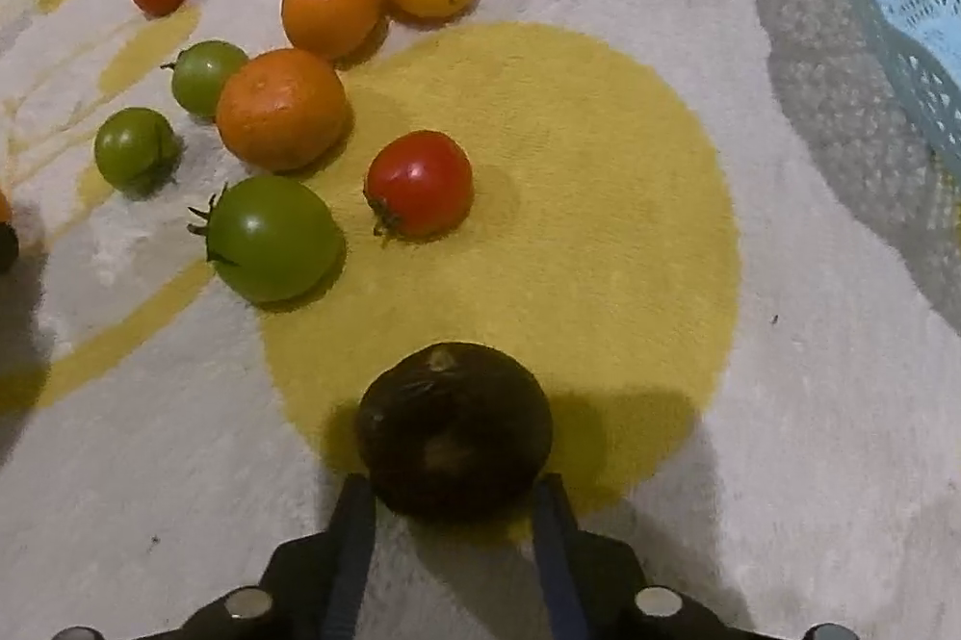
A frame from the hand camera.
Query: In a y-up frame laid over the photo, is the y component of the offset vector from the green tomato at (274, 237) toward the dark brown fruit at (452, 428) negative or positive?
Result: negative
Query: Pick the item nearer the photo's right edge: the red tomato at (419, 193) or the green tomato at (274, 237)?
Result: the red tomato
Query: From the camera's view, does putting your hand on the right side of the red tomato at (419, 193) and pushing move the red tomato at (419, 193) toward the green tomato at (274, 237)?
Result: yes
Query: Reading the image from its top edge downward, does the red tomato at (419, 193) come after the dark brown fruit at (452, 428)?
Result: no
